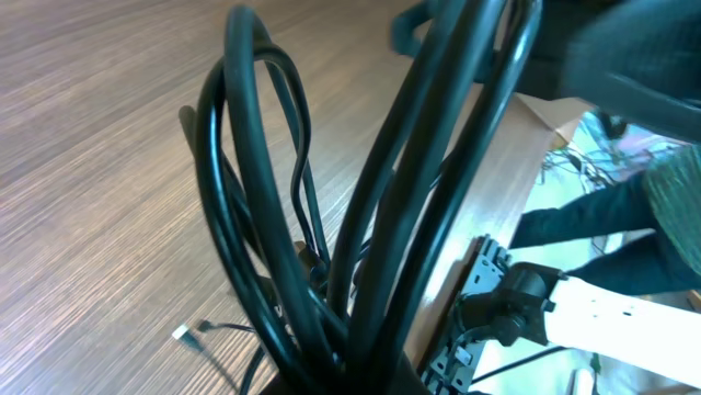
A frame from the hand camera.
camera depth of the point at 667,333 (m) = 0.317
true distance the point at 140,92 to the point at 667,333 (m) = 0.636
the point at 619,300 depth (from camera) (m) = 0.356
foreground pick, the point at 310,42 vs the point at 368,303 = point at 368,303
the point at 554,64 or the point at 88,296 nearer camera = point at 554,64
